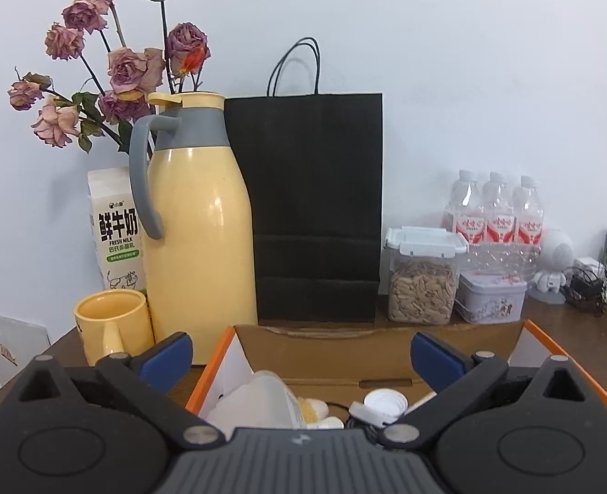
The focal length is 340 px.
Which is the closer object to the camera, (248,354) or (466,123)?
(248,354)

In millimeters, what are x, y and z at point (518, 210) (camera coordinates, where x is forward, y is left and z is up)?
(522, -381, 65)

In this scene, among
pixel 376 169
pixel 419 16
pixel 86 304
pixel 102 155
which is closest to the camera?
pixel 86 304

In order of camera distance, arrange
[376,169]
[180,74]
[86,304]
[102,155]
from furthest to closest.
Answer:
[102,155] → [376,169] → [86,304] → [180,74]

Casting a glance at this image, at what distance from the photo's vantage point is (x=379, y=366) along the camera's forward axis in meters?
0.341

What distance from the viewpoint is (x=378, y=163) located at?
442 millimetres

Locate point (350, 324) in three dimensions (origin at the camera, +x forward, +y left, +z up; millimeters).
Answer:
(496, -69, -115)

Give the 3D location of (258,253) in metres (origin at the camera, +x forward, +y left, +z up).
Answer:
(0.500, 0.066, -0.010)

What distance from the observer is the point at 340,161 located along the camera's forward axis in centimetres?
45.4

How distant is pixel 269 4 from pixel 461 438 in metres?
0.652

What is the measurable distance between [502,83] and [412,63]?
0.177 metres

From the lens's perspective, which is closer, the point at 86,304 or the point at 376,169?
the point at 86,304

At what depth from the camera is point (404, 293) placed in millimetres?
475

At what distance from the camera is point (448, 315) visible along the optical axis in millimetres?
469

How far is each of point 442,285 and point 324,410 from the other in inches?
11.47

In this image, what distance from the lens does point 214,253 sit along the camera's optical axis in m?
0.361

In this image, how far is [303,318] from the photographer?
510 millimetres

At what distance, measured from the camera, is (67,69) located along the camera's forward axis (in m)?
0.545

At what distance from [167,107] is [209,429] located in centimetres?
36.3

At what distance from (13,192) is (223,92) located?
2.015ft

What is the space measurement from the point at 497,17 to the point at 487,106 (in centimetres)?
19.6

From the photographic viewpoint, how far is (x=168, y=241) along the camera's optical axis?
342 mm

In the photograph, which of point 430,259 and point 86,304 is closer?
point 86,304
